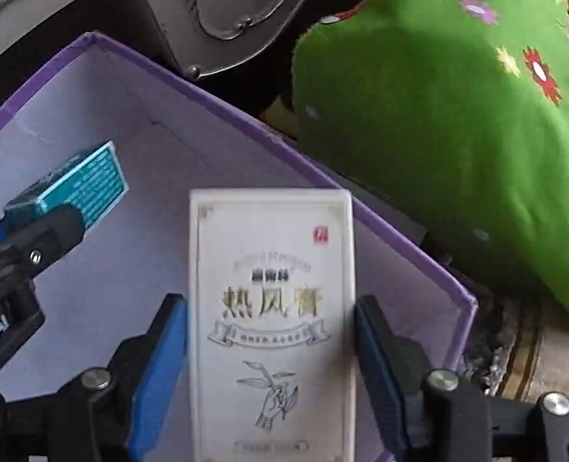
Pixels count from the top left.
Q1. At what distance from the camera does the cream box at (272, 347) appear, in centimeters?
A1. 11.2 centimeters

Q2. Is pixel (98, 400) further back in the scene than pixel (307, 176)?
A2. no

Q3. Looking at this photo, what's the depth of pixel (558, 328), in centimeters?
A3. 16.3 centimeters

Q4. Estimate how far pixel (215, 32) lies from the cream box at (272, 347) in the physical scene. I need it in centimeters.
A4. 38.2 centimeters

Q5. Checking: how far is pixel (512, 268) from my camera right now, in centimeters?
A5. 18.9 centimeters

